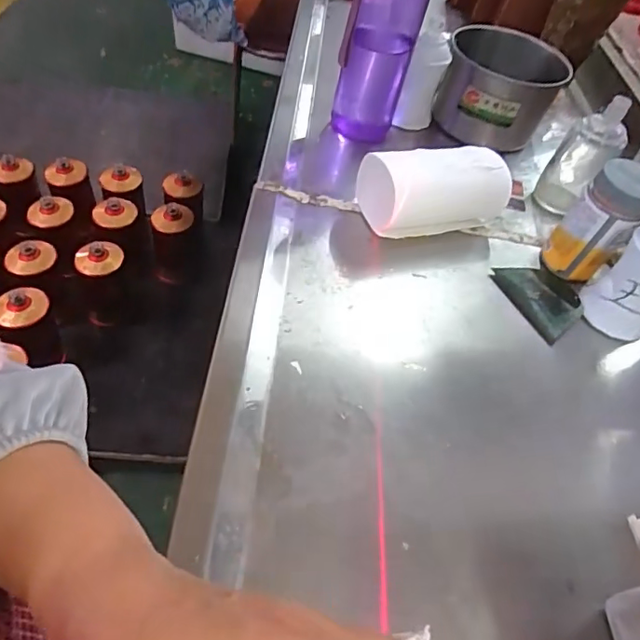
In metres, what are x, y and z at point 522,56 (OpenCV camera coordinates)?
(0.248, -0.324, 0.642)

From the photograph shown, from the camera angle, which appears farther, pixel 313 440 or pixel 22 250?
pixel 22 250

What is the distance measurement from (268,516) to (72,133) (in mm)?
1735

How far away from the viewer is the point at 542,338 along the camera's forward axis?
0.467 metres

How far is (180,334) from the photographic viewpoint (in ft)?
3.516

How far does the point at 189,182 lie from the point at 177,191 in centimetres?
3.3

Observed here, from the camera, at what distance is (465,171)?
488mm

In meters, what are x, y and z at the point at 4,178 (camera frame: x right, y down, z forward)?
(-0.660, -0.295, 1.062)

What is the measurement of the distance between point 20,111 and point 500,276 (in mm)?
1696

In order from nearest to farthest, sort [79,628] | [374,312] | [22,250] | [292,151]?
[79,628]
[374,312]
[292,151]
[22,250]

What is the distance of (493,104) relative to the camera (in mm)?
588

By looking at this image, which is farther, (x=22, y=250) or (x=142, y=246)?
(x=142, y=246)

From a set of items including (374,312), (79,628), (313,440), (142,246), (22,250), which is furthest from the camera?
(142,246)

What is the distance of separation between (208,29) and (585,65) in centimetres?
84.2

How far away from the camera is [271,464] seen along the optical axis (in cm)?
34.6

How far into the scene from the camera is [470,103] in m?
0.594

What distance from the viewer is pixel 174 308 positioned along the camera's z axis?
1092 mm

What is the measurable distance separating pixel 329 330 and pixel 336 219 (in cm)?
13.0

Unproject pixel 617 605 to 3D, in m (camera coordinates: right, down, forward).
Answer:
(0.165, 0.159, 0.320)

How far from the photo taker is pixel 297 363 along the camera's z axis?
399mm

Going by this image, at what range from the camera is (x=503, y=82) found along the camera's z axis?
0.578 m

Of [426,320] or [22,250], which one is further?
[22,250]

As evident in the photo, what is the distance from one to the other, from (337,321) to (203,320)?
2.296 feet
